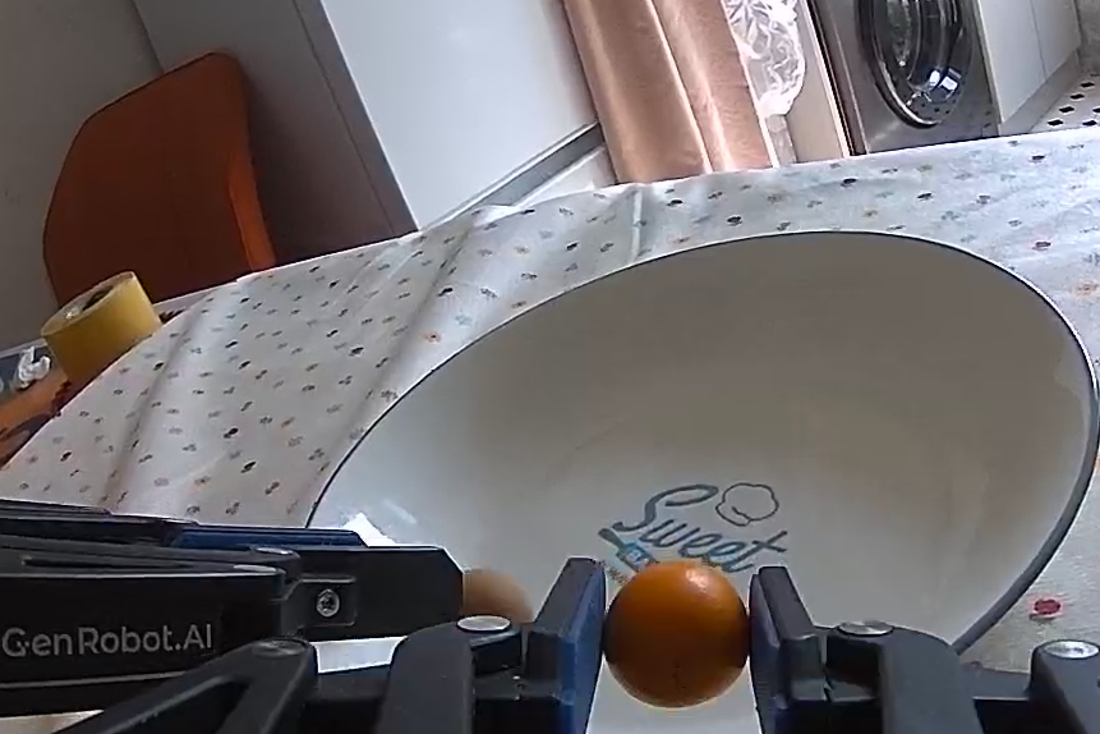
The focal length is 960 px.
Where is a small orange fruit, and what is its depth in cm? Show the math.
Position in the image: (676, 633)
Opposite edges: (676, 560), (676, 709)
Span in the image = 709 - 560 = 149 px
True span: about 2.1 cm
Depth = focal length * true span / span in the image = 960 * 2.1 / 149 = 13.5 cm
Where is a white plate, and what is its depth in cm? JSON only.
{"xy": [1040, 330], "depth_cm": 22.4}
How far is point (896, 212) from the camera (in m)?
0.393
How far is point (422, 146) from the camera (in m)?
1.064
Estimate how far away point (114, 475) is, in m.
0.408
